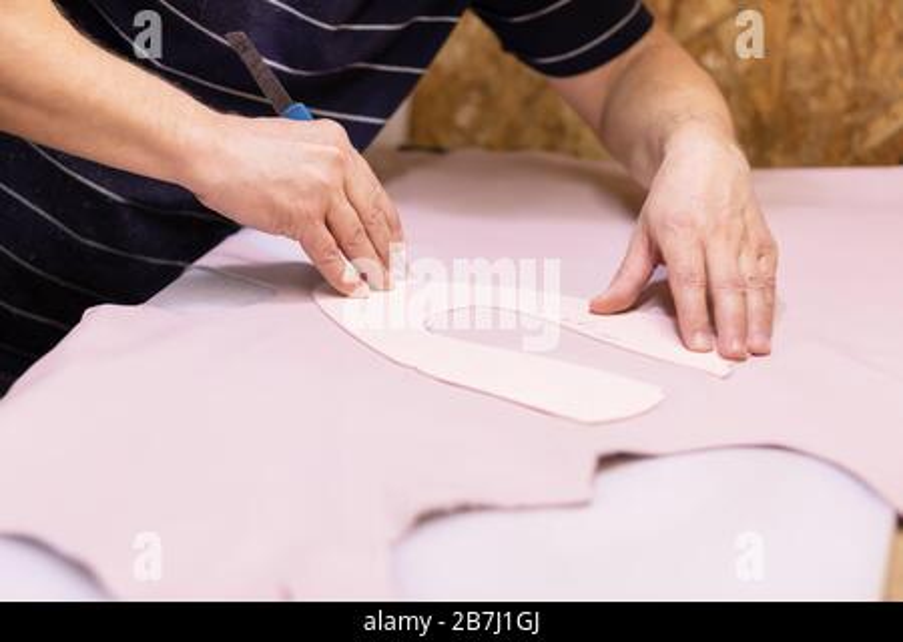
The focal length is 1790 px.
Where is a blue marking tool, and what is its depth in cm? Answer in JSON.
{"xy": [267, 79], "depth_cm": 130.0}
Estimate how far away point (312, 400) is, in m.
1.054
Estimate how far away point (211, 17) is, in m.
1.346
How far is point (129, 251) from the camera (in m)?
1.401
